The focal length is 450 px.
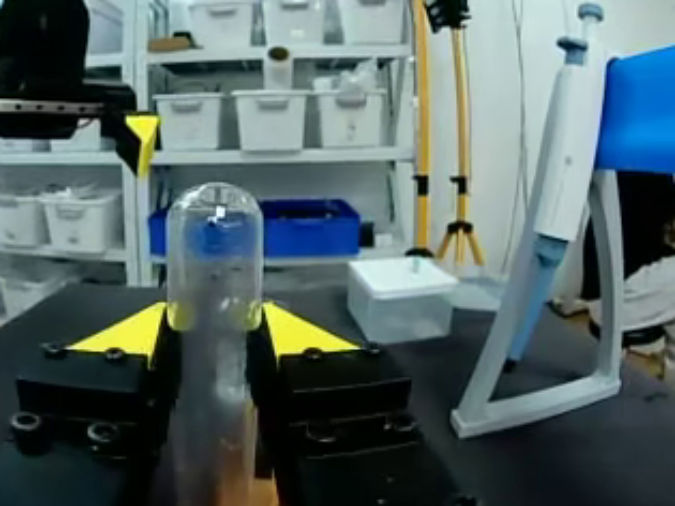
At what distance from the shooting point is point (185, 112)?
168.6cm

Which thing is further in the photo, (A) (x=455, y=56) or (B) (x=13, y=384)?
(A) (x=455, y=56)

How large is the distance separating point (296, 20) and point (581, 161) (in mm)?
1724

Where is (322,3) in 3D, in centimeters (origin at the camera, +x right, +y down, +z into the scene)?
(-2.4, -101.8, 167.4)

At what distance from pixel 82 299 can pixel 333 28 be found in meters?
1.580

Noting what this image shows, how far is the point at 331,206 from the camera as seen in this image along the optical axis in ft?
7.210

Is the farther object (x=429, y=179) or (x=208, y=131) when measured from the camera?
(x=429, y=179)

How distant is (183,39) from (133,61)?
22.8cm

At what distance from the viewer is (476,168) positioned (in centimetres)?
241.9

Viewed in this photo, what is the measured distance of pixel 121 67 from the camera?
162.6 centimetres

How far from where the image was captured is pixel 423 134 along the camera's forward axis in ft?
5.581

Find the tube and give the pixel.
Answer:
(213, 266)

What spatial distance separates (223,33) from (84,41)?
167.0 cm

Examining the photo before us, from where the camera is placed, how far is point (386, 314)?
0.500 meters

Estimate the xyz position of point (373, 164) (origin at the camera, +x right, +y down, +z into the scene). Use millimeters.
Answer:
(197, -458, 2357)

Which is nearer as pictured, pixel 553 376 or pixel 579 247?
pixel 553 376

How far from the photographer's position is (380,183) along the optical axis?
2.381 metres

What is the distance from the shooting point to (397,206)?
2.330 m
